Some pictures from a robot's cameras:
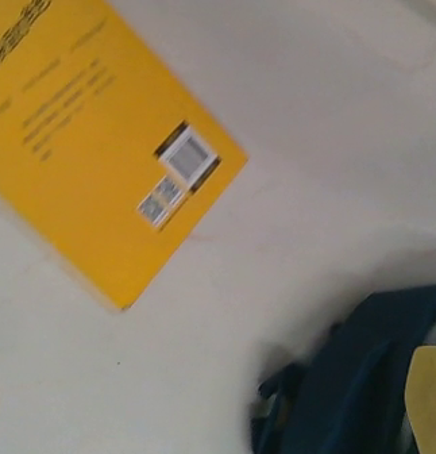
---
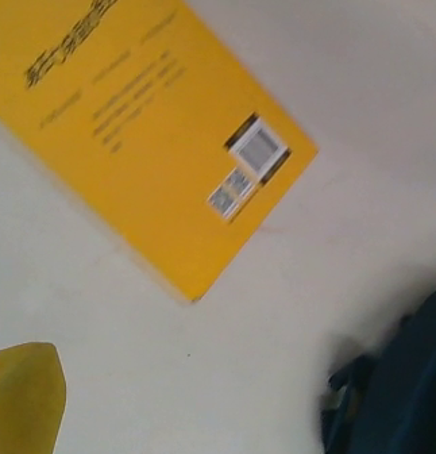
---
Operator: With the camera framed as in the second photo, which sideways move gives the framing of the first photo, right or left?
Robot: right
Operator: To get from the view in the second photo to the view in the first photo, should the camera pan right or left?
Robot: right
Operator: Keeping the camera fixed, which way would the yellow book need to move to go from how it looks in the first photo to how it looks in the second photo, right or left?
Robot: right
